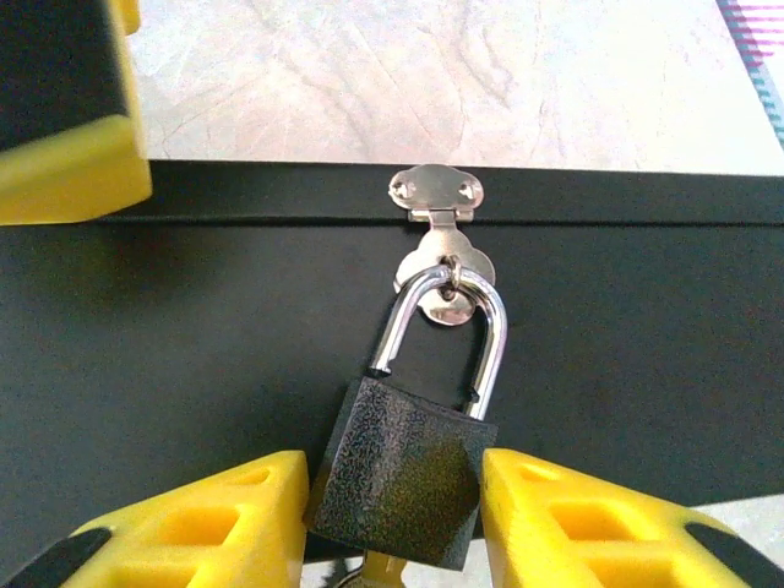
Considering the silvery shackle at column 493, row 349 and the small silvery hasp at column 440, row 202, the one nearest the gripper tips turns out to be the silvery shackle.
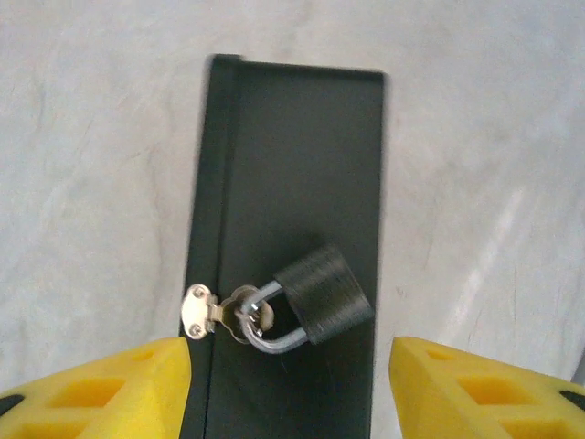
Considering the black box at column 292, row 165 and the hasp, the one nearest the gripper tips turns out to be the hasp.
